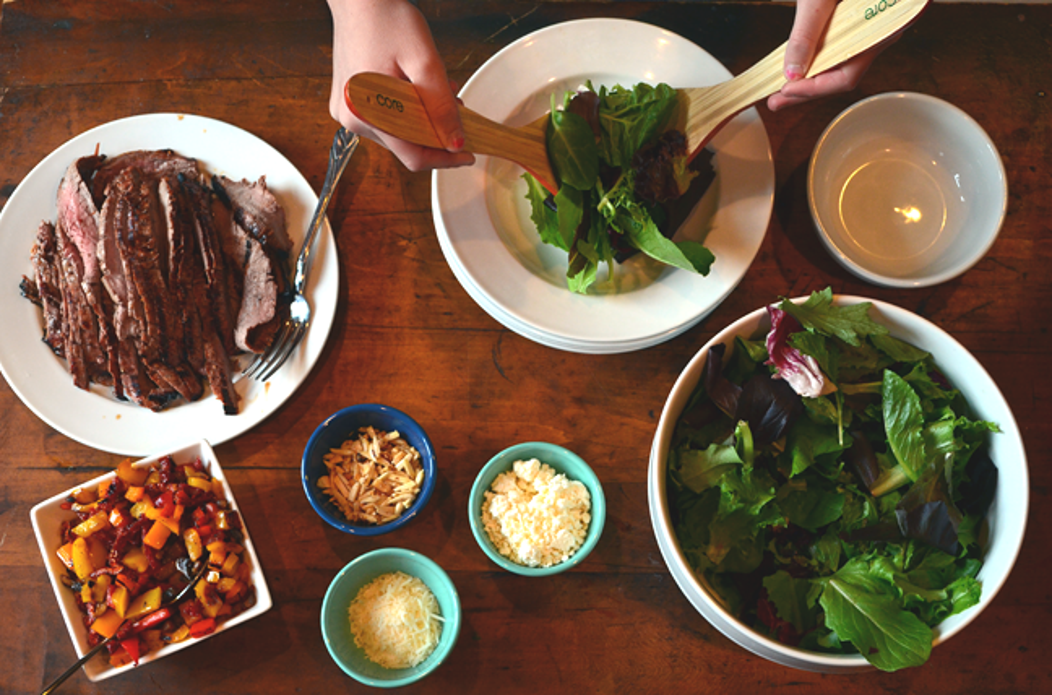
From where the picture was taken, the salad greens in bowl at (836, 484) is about 55.8 centimeters away.
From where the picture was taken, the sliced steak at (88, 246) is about 64.1 centimeters away.
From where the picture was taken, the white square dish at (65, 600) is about 58.7 centimeters away.
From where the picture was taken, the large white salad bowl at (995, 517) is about 53.8 centimeters away.
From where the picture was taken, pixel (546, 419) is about 65.4 centimeters away.
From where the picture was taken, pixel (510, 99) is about 63.9 centimeters away.
